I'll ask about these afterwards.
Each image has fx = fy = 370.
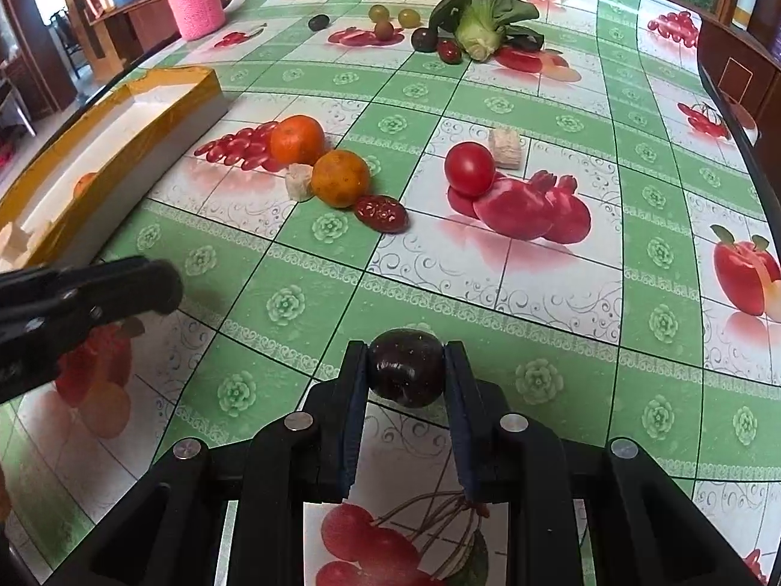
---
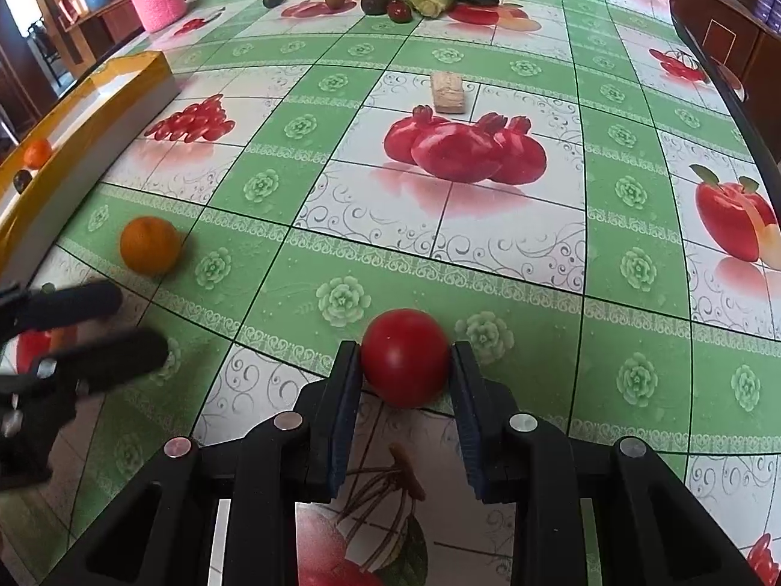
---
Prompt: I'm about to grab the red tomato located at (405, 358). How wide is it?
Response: 27 mm

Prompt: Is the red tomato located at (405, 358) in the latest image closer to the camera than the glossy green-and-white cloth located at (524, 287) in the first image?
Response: Yes

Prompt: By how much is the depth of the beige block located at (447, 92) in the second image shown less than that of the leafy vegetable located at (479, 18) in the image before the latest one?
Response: 104 mm

